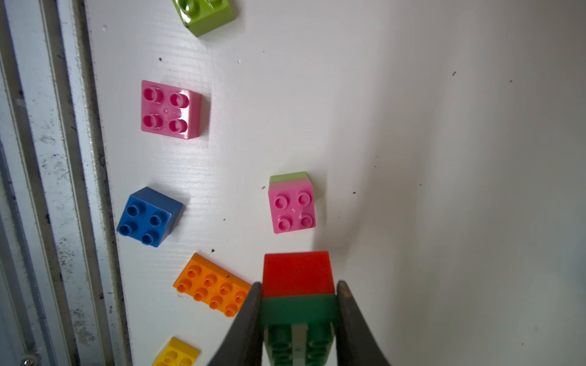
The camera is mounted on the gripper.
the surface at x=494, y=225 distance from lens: 23.4 cm
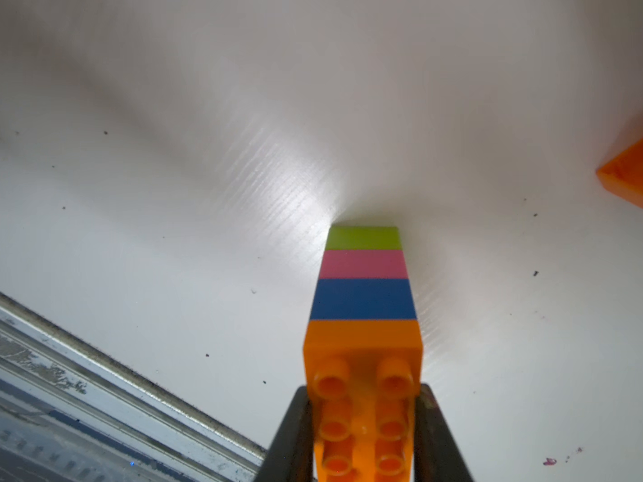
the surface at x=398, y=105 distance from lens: 11.7 cm
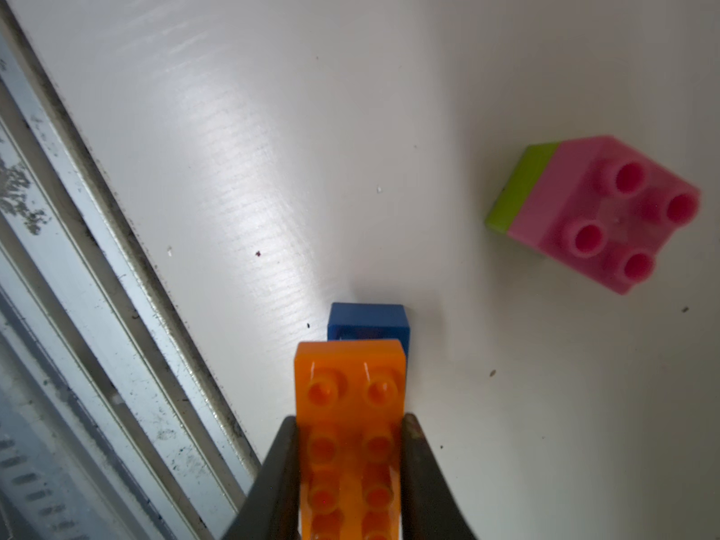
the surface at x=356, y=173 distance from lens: 12.1 cm
